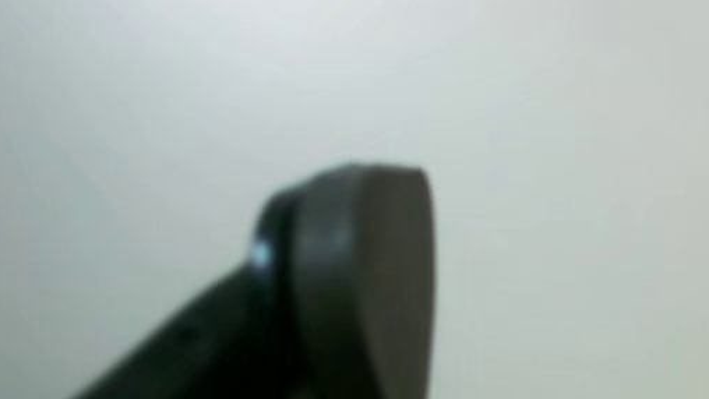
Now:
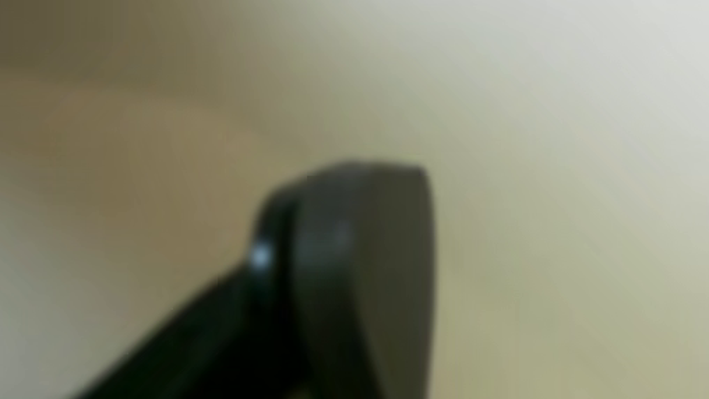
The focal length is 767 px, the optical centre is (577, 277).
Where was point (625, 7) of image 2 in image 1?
[668, 23]
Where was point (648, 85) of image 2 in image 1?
[689, 98]
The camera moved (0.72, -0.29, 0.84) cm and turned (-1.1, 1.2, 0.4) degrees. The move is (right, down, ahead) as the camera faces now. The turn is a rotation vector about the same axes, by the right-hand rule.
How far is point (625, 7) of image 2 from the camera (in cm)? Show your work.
In image 1: (668, 23)
Lens distortion: small
Corrected for the turn = (668, 23) rotated by (1.1, -1.2, -0.4) degrees = (650, 7)
Parallax in x = 650 - 625 = 25 px
Pixels from centre = 650 - 577 = 73 px
Depth = (focal length * move right - pixels from centre * move ahead) / parallax = (767 * 0.72 - 73 * 0.84) / 25 = (552.24 - 61.32) / 25 = 490.92 / 25 = 19.6 cm
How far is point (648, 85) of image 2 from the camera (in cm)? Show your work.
In image 1: (689, 98)
Lens distortion: small
Corrected for the turn = (689, 98) rotated by (1.1, -1.2, -0.4) degrees = (672, 82)
Parallax in x = 672 - 648 = 24 px
Pixels from centre = 672 - 577 = 95 px
Depth = (focal length * move right - pixels from centre * move ahead) / parallax = (767 * 0.72 - 95 * 0.84) / 24 = (552.24 - 79.8) / 24 = 472.44 / 24 = 19.7 cm
